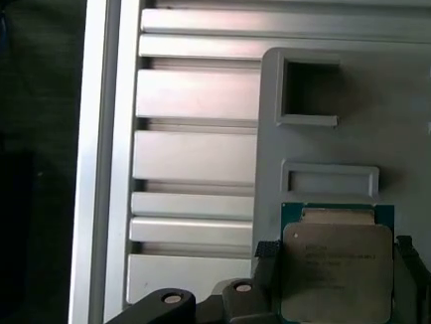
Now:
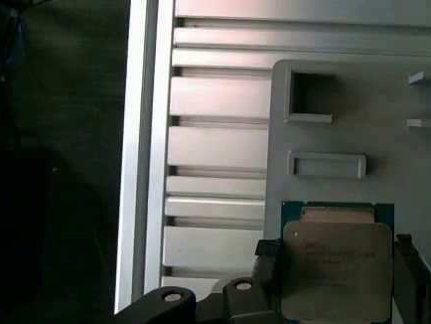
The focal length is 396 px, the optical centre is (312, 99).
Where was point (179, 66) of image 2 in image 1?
[148, 56]
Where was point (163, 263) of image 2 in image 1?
[127, 301]
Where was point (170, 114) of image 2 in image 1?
[136, 116]
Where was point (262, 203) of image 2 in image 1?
[250, 225]
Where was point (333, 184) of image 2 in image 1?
[337, 202]
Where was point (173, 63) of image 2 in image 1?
[140, 52]
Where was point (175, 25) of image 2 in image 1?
[143, 6]
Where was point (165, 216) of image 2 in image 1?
[129, 241]
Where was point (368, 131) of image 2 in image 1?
[382, 137]
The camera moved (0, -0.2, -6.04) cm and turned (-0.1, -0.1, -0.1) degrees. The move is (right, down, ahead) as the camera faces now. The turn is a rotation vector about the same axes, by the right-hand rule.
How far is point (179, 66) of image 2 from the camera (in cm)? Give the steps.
Match in image 1: (148, 56)
Lens distortion: small
Corrected for the turn = (148, 56) rotated by (0.1, 0.1, 0.1) degrees = (149, 55)
Shift in x = 149 − 179 = -30 px
Pixels from centre = 149 − 312 = -163 px
Depth = (focal length × move right − pixels from centre × move ahead) / shift = (396 × 0 − (-163) × (-6.04)) / (-30) = (0 − 984.52) / (-30) = -984.52 / (-30) = 32.8 cm
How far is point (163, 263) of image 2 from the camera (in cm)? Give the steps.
Match in image 1: (127, 301)
Lens distortion: small
Corrected for the turn = (127, 301) rotated by (0.1, 0.1, 0.1) degrees = (128, 300)
Shift in y = 300 − 263 = 37 px
Pixels from centre = 300 − 99 = 201 px
Depth = (focal length × move down − pixels from centre × move ahead) / shift = (396 × (-0.2) − 201 × (-6.04)) / 37 = (-79.2 − (-1214.04)) / 37 = 1134.84 / 37 = 30.7 cm
